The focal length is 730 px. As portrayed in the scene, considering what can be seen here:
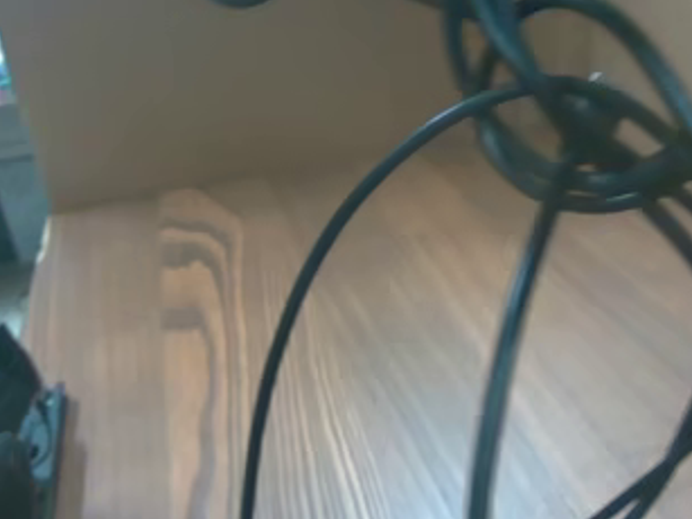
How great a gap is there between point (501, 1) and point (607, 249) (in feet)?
2.29

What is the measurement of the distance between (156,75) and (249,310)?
14.55 inches

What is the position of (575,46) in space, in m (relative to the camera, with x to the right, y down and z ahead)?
(0.337, -0.312, 1.035)

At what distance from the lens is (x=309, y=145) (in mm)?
1024

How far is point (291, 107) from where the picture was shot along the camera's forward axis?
3.258 ft

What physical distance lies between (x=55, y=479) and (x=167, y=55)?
55.0 cm

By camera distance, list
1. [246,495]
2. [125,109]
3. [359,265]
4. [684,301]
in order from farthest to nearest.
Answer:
[125,109]
[359,265]
[684,301]
[246,495]

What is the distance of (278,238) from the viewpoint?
0.87 m

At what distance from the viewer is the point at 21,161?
2.35m

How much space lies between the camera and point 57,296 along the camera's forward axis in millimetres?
816

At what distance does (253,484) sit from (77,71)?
60.6cm

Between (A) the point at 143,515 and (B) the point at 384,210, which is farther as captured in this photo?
(B) the point at 384,210

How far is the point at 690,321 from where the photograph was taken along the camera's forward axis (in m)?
0.66

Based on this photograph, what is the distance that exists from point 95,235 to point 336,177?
1.042ft

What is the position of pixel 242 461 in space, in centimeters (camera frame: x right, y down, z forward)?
(-7.9, 15.5, 58.2)

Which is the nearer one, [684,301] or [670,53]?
[684,301]

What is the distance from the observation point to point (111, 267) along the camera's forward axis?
0.86m

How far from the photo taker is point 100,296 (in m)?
0.81

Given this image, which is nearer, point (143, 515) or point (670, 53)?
point (143, 515)

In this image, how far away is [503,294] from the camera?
2.383 ft

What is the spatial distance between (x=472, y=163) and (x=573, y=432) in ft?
1.66

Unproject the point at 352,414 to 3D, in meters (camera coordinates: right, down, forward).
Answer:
(0.007, 0.125, 0.608)

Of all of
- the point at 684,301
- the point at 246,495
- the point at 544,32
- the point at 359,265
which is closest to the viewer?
the point at 246,495
